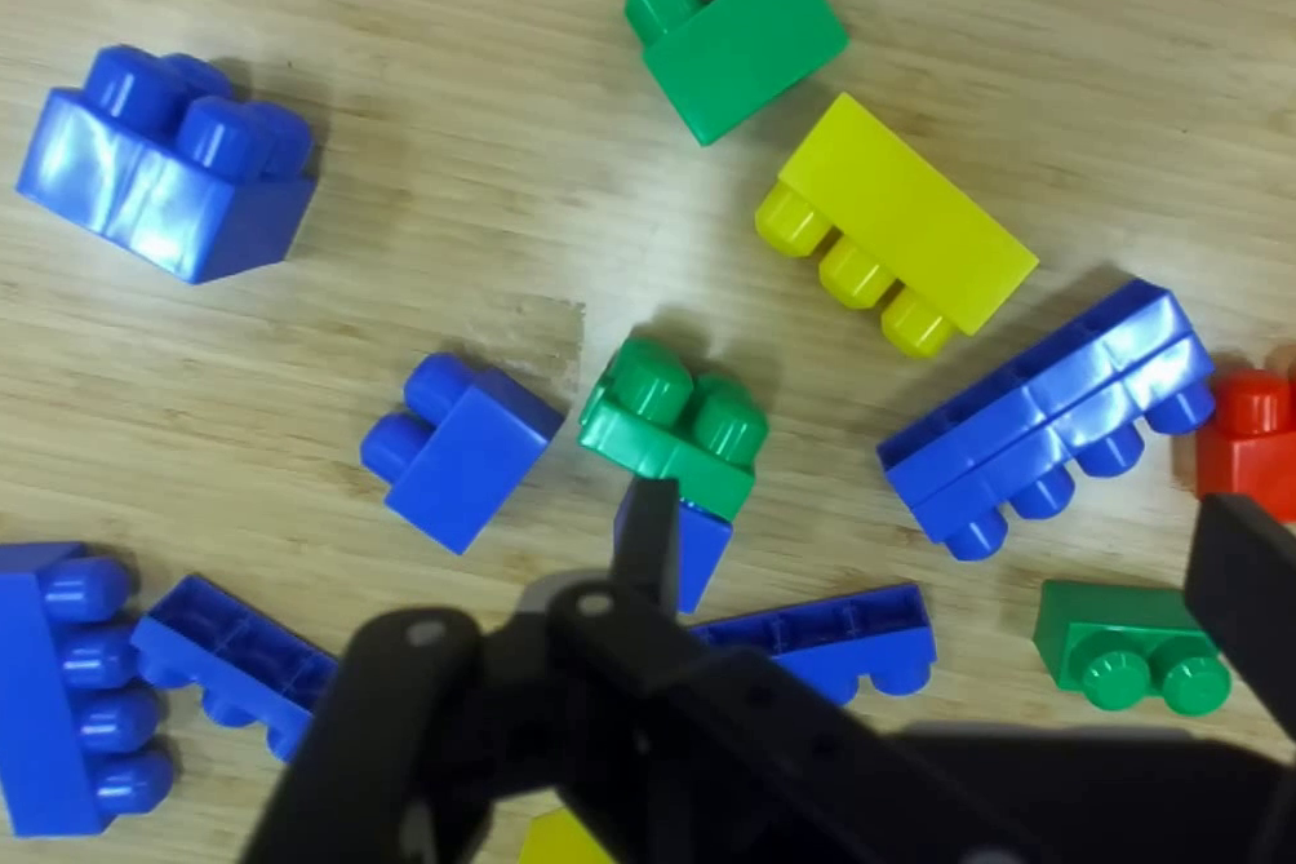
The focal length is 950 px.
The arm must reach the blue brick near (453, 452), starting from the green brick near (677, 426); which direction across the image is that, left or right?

Left.

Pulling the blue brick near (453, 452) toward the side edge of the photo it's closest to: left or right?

Left.

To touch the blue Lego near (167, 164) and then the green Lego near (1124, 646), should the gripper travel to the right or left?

Right.

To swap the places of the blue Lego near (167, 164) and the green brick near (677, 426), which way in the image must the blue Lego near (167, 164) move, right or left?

Right.

